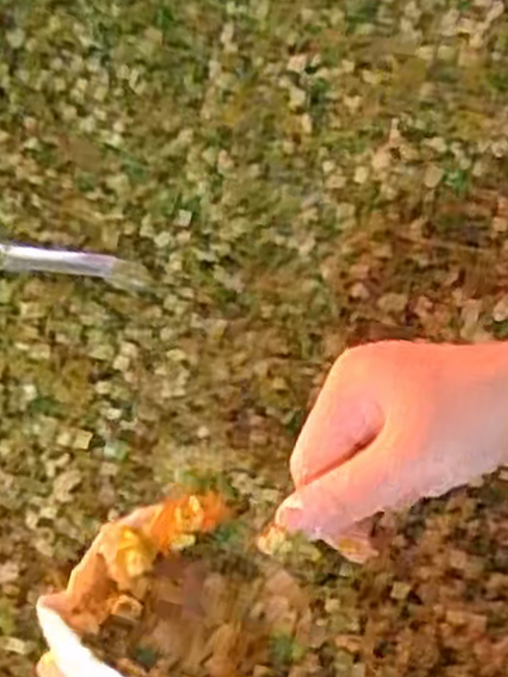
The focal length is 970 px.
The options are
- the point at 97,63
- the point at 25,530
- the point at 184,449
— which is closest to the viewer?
the point at 25,530

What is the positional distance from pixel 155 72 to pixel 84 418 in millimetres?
260

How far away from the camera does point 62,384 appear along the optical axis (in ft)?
1.904

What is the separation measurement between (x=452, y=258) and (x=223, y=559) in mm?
267

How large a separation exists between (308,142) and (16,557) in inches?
11.73

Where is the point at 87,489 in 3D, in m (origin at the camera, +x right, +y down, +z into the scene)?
(-0.098, 0.090, 0.569)

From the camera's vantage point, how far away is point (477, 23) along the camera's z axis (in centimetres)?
60.8

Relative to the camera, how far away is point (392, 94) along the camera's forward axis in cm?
58.9

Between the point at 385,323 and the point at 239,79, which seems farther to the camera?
the point at 239,79

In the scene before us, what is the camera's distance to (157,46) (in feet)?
2.277

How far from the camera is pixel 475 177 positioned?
22.85 inches

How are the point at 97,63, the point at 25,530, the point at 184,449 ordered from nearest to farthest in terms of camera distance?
1. the point at 25,530
2. the point at 184,449
3. the point at 97,63

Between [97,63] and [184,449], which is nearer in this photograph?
[184,449]

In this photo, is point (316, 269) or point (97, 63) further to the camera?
point (97, 63)

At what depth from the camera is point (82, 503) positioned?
558 mm

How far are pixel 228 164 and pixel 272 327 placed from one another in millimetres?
115

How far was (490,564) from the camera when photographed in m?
0.539

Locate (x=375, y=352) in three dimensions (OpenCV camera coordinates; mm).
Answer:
(48, 6, 385)

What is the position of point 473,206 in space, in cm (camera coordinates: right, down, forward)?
(12.7, -7.5, 57.1)

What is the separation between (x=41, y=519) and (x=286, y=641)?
0.239 meters

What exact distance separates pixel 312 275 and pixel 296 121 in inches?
3.81

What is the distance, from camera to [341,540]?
0.382 metres

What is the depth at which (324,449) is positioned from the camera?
38.5 cm
